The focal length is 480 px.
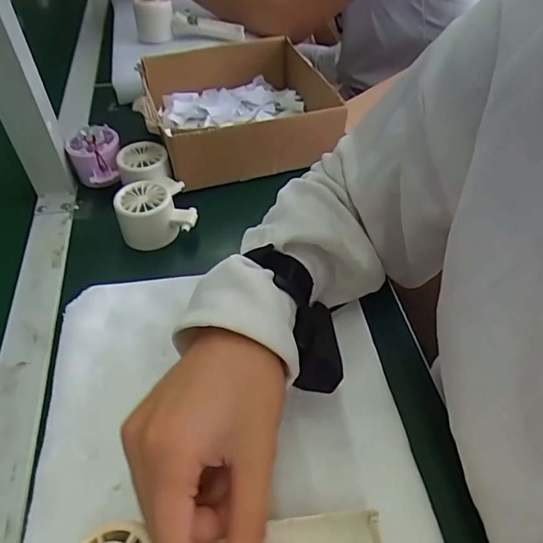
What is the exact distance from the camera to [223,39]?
0.72 metres

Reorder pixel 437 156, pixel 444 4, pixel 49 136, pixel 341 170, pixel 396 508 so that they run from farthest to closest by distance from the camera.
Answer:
pixel 444 4 → pixel 49 136 → pixel 341 170 → pixel 396 508 → pixel 437 156

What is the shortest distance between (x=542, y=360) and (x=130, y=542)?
0.721 feet

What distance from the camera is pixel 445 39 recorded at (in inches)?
10.22

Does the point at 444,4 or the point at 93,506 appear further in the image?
the point at 444,4

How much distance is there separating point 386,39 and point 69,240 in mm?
695

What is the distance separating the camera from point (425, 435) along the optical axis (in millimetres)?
389

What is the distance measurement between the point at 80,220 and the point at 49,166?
64 millimetres

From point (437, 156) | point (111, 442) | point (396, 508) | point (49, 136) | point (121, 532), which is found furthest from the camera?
point (49, 136)

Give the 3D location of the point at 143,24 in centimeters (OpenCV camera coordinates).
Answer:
(-16.8, -32.7, 62.8)

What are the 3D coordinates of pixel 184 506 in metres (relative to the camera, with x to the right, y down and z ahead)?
(-0.039, 0.104, 0.210)

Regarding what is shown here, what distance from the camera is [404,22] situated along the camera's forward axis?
0.87 m

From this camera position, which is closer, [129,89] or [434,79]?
[434,79]

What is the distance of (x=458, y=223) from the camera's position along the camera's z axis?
0.24 meters

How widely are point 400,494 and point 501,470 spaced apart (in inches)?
2.81

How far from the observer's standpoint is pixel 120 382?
366mm

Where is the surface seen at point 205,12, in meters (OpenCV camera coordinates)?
(-0.098, -0.384, 0.705)

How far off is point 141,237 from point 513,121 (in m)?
0.34

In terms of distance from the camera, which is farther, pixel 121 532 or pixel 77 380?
pixel 77 380

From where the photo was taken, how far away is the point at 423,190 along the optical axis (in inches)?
11.32

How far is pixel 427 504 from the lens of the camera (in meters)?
0.30

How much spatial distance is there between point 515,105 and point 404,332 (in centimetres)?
23.2

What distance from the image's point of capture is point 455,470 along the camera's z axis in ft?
1.23
